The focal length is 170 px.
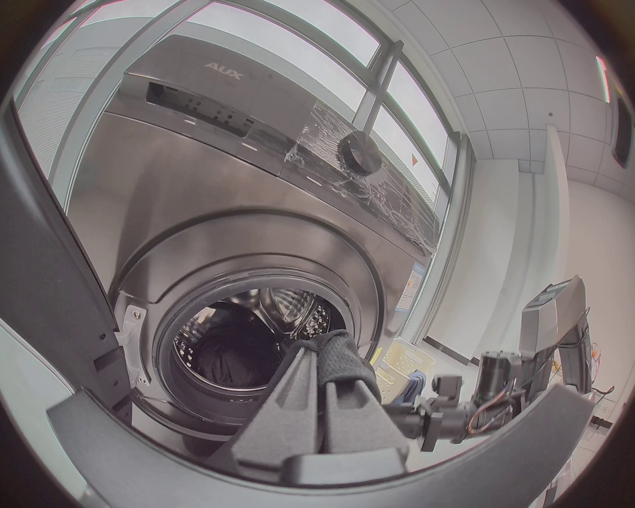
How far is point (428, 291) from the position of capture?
1.799m

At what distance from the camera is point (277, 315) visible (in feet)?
1.801

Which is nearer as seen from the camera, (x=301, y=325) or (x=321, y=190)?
(x=321, y=190)

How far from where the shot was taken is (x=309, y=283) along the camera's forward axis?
217 millimetres

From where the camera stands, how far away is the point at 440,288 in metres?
1.798

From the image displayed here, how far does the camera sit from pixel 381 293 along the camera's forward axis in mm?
299

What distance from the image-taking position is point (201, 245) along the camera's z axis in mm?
154

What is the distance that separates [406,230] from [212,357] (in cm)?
55.3

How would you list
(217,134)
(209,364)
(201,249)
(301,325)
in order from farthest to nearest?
(301,325)
(209,364)
(201,249)
(217,134)

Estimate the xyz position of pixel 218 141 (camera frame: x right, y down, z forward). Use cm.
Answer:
(-9.4, -10.4, 12.9)

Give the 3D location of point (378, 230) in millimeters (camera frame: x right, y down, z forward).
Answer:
(92, -34, 250)

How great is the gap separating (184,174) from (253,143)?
72 mm

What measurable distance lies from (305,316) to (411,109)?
2022 millimetres

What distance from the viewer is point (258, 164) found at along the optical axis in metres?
0.153

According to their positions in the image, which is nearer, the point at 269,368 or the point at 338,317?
the point at 338,317

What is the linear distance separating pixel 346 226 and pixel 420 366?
98.1 cm

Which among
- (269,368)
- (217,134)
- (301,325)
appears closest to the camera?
(217,134)

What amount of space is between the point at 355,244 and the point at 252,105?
0.682 ft

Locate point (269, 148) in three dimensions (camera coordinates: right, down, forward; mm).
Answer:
(-48, -104, 152)

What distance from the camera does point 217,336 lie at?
0.437m

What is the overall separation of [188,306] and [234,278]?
61 mm

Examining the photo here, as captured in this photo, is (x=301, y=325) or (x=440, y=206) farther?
(x=440, y=206)

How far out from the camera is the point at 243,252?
17.7cm
